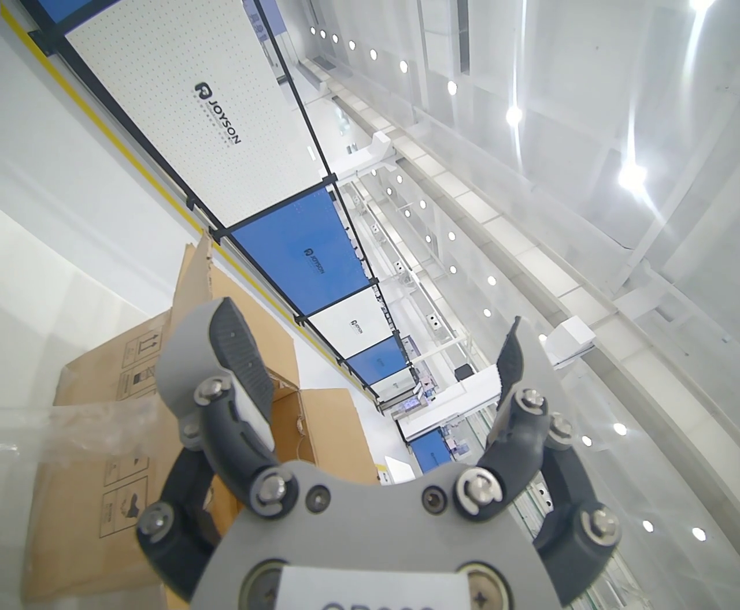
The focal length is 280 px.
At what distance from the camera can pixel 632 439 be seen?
4.505 meters

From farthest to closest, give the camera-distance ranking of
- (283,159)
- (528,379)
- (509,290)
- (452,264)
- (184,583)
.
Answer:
1. (452,264)
2. (509,290)
3. (283,159)
4. (528,379)
5. (184,583)

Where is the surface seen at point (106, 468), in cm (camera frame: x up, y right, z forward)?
(-13.5, -22.4, 21.0)

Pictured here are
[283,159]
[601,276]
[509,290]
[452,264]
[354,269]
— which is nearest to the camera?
[283,159]

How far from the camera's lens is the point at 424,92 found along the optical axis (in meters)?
6.062

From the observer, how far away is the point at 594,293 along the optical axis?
4.735m

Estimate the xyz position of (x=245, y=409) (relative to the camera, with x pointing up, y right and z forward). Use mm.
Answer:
(-31, -39, 80)

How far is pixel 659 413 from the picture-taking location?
3.890 metres

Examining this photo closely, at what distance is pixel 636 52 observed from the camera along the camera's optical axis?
2.749 meters

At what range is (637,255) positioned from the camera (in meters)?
3.911

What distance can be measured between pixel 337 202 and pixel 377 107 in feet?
22.467

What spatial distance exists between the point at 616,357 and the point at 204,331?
18.656 ft

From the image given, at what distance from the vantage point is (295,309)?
3492 mm

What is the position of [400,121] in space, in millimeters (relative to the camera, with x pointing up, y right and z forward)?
(5005, 624, 7353)

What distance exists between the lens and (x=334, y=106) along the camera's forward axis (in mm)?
7365

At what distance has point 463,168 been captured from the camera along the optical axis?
631.6 centimetres

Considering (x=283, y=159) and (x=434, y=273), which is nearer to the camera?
(x=283, y=159)

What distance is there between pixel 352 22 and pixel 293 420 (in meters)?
9.600

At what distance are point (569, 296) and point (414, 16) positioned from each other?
19.809 feet

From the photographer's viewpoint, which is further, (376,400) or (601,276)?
(376,400)

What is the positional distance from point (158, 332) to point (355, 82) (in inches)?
385.99

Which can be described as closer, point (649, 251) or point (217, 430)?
point (217, 430)

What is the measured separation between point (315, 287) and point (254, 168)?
149.0cm
